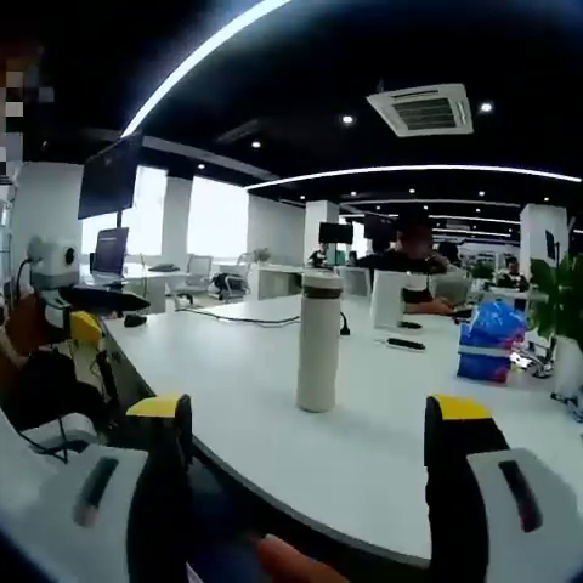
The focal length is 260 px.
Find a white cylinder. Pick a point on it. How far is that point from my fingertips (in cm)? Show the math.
Where the fingertips would meet: at (325, 387), depth: about 12.8 cm
White cylinder: at (322, 288), depth: about 35.9 cm
Ahead = object depth - fingertip depth = 35.9 - 12.8 = 23.1 cm
Right of the fingertips: about 1.4 cm
Down from the fingertips: about -4.8 cm
Distance = sqrt(ahead^2 + right^2 + down^2) = sqrt(23.1^2 + 1.4^2 + (-4.8)^2) = 23.6 cm
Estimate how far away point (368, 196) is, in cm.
583.1
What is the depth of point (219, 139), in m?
3.795
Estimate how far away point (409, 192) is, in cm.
542.0
